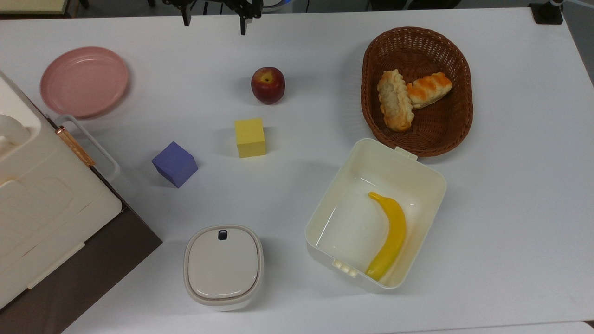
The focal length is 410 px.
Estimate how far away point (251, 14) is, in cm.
64.4
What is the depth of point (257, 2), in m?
0.613
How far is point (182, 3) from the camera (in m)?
0.634
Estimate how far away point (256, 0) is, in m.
0.610
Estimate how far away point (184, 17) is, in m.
0.662
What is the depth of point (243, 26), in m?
0.664
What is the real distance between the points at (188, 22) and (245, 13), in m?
0.106
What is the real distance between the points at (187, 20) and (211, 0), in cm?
7.1
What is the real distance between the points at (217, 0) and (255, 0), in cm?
6.0
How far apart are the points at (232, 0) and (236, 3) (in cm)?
0.9
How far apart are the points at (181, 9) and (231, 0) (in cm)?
8.9
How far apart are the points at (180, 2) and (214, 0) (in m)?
0.054
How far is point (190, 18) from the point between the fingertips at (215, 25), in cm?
4.3
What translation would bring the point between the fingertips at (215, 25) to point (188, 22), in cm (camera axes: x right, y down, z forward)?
-4.3, -0.3, -0.8
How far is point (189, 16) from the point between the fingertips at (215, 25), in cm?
4.4
